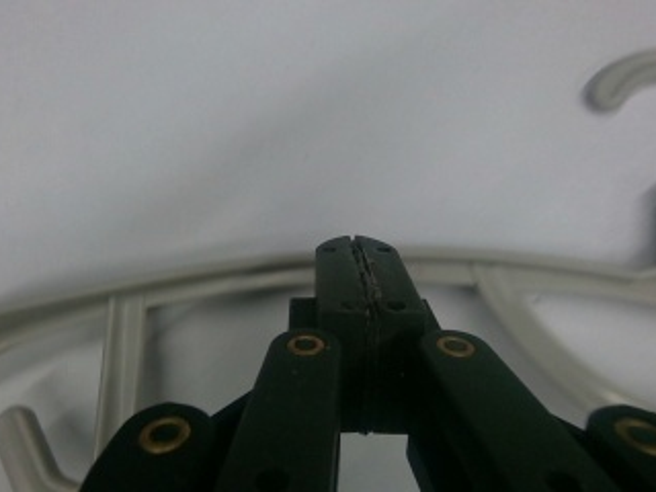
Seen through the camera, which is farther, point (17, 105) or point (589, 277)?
point (17, 105)

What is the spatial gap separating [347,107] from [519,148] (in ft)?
0.205

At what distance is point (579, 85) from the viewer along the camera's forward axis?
16.5 cm

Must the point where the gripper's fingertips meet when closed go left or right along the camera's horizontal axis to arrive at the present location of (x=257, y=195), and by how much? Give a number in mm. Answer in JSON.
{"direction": "left", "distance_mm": 30}

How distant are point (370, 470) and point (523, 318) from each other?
0.063 metres

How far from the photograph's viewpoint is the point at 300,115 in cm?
16.2

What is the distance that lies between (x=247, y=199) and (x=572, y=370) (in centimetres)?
11.1

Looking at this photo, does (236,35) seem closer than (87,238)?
No

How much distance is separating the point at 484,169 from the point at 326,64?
0.070 m

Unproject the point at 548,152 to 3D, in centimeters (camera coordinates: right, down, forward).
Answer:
(7.7, -3.3, 15.7)

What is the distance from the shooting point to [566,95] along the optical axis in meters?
0.164

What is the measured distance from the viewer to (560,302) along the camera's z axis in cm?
14.1

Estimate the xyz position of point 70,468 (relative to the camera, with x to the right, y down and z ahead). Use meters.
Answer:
(-0.074, 0.064, 0.124)

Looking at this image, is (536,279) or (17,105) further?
(17,105)

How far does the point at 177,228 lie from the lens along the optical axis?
15.0 cm

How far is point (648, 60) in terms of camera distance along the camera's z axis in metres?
0.168

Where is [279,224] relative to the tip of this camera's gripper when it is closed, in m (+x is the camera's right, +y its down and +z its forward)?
(-0.022, -0.015, 0.036)

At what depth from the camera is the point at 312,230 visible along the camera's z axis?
14.9cm

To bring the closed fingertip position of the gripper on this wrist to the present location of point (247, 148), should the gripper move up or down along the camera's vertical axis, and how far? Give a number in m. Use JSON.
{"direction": "up", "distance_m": 0.042}

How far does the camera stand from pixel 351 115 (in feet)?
0.532

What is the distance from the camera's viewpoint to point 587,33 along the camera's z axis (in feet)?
0.565

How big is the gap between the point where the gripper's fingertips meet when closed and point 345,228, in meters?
0.038

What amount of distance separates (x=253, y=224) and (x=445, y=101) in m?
0.083

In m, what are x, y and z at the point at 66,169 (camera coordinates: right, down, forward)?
(-0.095, -0.028, 0.157)

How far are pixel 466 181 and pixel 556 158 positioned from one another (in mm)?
33
